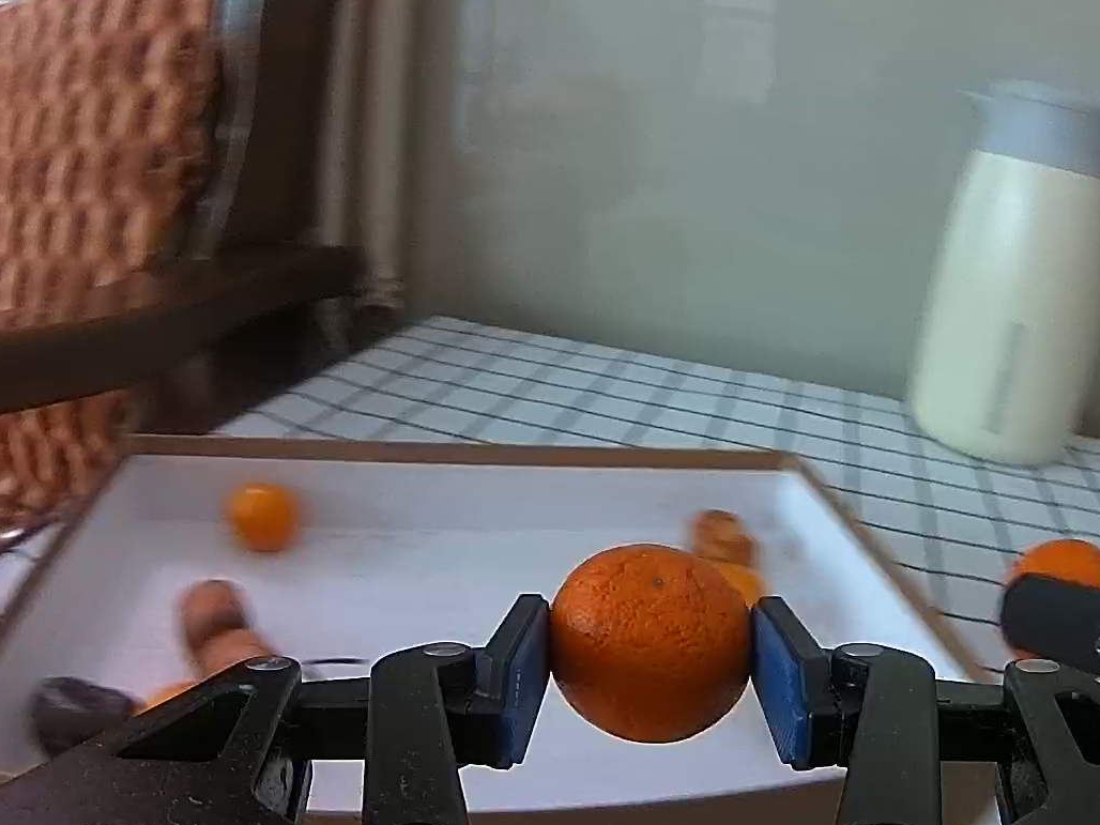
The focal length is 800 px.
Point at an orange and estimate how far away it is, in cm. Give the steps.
Pixel: (650, 631)
Endpoints: (650, 545), (650, 742)
Size in pixels = 742 - 545 = 197 px
True size ≈ 3.5 cm
Depth = focal length × true size / size in pixels = 800 × 3.5 / 197 = 14.2 cm
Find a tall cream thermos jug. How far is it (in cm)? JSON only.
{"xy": [1012, 327], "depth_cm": 50.3}
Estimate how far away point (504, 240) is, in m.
0.72
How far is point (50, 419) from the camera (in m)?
0.56
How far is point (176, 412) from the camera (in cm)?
55.7
